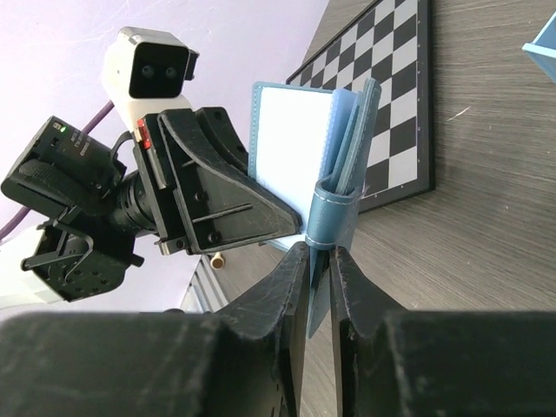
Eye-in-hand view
[INFO] the chessboard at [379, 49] L/R of the fingertips: right
